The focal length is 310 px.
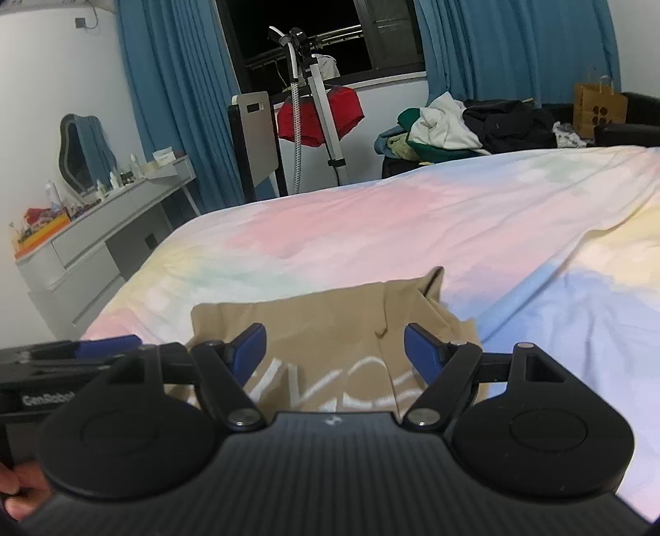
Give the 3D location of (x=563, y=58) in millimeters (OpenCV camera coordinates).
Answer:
(1253, -1099, 1056)

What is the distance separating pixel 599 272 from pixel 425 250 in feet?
0.731

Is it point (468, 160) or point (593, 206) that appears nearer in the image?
point (593, 206)

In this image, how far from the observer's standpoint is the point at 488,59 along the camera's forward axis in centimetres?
120.6

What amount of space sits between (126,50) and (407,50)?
199.3 centimetres

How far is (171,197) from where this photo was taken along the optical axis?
1.911 m

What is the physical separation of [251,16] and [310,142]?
124.2 cm

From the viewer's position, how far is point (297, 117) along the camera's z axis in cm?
110.7

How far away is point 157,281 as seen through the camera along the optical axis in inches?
18.28

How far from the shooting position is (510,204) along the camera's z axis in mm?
408

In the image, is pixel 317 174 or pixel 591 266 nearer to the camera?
pixel 591 266

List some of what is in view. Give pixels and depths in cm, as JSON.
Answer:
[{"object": "grey dresser", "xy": [91, 239], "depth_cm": 99.2}]

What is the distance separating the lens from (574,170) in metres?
0.439

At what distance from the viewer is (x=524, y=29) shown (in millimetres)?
1039

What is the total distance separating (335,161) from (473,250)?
891mm

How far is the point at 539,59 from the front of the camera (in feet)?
3.644

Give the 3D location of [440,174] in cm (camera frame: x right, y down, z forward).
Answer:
(19.5, -15.6, 53.4)

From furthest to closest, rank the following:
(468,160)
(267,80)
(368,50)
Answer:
(267,80) → (368,50) → (468,160)
